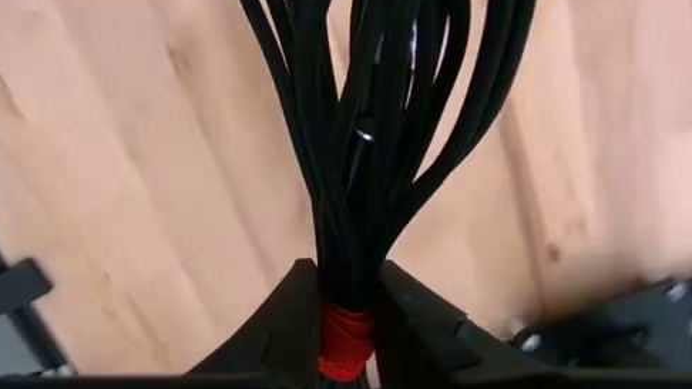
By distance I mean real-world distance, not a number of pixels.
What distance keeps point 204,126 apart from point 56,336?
0.590 feet

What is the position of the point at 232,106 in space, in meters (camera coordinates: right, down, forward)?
(-0.068, -0.053, 0.271)

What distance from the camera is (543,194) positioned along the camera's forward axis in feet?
1.074

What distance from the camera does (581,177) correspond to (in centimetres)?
32.9

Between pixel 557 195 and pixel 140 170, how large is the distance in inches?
10.88

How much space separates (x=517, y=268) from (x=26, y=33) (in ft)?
1.138

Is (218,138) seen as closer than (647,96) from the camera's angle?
Yes

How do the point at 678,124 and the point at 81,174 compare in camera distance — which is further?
the point at 678,124

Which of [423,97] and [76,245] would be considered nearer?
[423,97]

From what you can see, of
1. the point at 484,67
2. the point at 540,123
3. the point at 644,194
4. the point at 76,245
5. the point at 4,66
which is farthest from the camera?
the point at 644,194

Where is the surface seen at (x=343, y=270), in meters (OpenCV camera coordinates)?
(-0.001, 0.016, 0.097)

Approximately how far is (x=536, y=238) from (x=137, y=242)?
272 mm

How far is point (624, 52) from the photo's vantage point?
0.306 metres

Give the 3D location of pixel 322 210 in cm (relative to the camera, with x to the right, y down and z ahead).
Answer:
(-0.5, 0.3, 9.6)

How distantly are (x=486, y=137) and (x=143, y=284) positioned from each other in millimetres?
244

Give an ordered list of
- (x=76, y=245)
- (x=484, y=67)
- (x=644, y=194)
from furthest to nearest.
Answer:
(x=644, y=194), (x=76, y=245), (x=484, y=67)

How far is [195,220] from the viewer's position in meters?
0.288

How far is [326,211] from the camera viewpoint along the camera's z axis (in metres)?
0.096

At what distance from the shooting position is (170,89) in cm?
26.1

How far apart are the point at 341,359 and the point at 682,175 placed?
34.2 centimetres

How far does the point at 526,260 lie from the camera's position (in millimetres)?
342

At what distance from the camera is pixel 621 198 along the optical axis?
1.116 feet

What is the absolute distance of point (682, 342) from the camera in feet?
1.185
